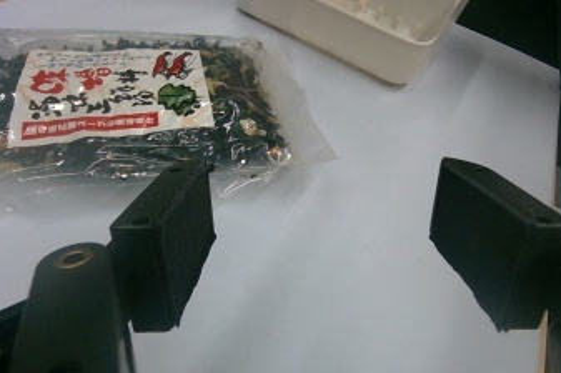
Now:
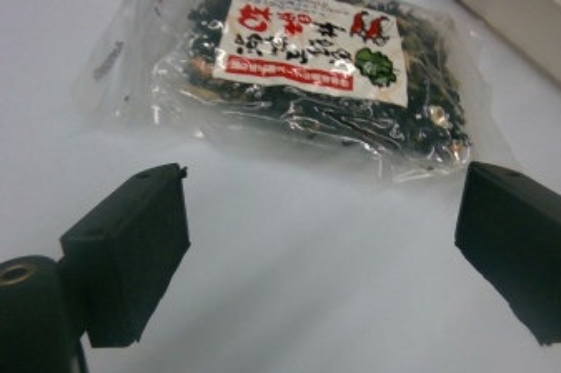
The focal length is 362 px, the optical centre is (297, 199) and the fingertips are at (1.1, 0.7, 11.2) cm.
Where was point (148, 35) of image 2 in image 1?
out of view
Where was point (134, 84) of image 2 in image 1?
out of view
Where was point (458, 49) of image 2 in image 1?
[268, 65]
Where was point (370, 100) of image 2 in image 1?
[177, 130]
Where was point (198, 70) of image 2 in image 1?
out of view
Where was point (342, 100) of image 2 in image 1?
[149, 137]
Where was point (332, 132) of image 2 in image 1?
[144, 169]
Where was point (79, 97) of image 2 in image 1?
out of view
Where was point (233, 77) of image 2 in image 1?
[31, 142]
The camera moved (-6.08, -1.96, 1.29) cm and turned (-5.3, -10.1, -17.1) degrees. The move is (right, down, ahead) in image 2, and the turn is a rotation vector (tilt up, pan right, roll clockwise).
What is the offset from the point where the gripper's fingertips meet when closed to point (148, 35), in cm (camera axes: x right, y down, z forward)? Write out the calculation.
Same point in image 1: out of view, so can't triangulate
Depth by eye ≈ 22.3 cm
Right of the camera ≈ -9.3 cm
Down from the camera ≈ -10.2 cm
From the fingertips = (right, down, depth) − fingertips = (-9.3, -10.2, 22.3) − (1.1, 0.7, 11.2) = (-10.4, -10.9, 11.1) cm
If I closed now, would that point be between the fingertips? no
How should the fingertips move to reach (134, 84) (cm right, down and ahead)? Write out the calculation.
Same point in image 1: out of view, so can't triangulate
Depth by eye ≈ 20.7 cm
Right of the camera ≈ -9.5 cm
Down from the camera ≈ -6.6 cm
From the fingertips = (right, down, depth) − fingertips = (-9.5, -6.6, 20.7) − (1.1, 0.7, 11.2) = (-10.6, -7.3, 9.5) cm
If I closed now, would that point be between the fingertips? no
